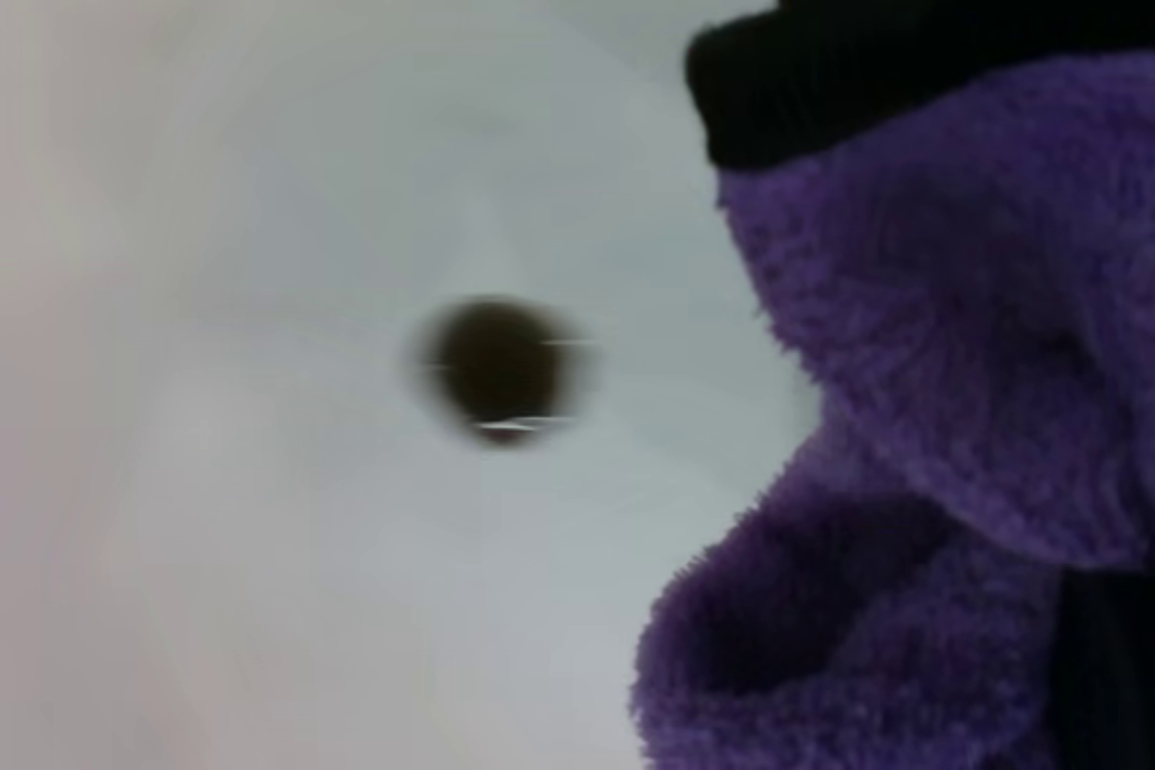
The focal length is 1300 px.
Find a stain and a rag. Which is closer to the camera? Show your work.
Stain: at (500, 366), depth ≈ 22.1 cm
Rag: at (1033, 386), depth ≈ 11.0 cm
Depths: 11.0 < 22.1
Answer: rag
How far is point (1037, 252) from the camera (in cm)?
10.8
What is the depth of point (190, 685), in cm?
25.0
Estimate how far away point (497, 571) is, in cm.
22.8
